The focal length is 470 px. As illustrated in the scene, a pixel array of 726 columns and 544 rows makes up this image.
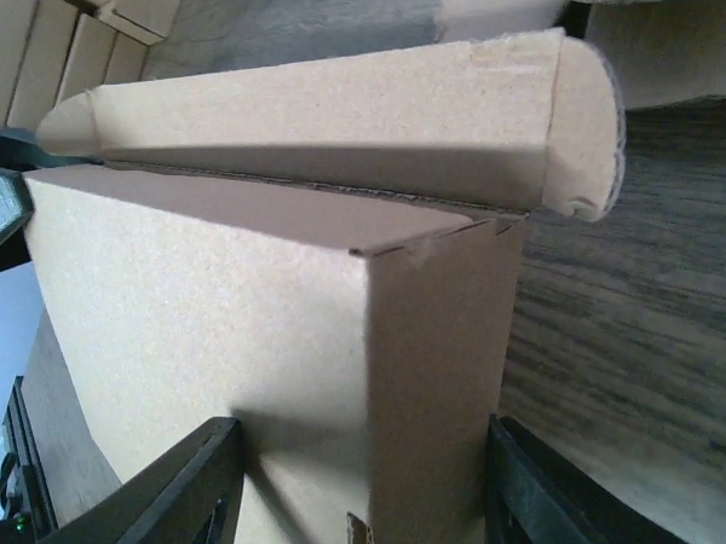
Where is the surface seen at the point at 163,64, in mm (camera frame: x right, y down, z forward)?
(-194, -202, 453)

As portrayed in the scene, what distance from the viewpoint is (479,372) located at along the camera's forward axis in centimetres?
8.0

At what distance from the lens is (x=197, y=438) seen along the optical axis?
8.1 centimetres

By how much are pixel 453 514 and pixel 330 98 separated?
0.287 feet

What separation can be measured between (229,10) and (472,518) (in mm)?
391

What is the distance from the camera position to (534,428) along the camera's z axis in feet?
0.45

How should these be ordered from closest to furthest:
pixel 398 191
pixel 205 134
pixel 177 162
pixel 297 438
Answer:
pixel 297 438 → pixel 398 191 → pixel 205 134 → pixel 177 162

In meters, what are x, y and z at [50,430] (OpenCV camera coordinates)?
(-0.331, 0.169, 0.488)

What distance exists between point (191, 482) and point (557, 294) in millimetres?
111

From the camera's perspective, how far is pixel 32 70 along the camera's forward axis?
17.27 inches

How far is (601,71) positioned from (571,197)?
1.9 centimetres

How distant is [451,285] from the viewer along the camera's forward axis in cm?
6.9

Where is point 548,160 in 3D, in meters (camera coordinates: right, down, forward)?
(0.030, -0.018, 0.077)

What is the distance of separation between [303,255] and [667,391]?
102 millimetres

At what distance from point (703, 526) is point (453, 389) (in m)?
0.08

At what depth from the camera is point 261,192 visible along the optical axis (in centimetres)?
10.1

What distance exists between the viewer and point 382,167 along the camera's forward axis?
0.10m

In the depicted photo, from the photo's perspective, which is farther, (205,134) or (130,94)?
(130,94)

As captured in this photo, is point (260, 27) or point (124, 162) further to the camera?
point (260, 27)

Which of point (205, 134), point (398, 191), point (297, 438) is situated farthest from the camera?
point (205, 134)

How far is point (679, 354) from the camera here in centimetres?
11.5

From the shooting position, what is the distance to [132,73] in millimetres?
492

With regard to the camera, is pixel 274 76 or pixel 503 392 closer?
pixel 274 76
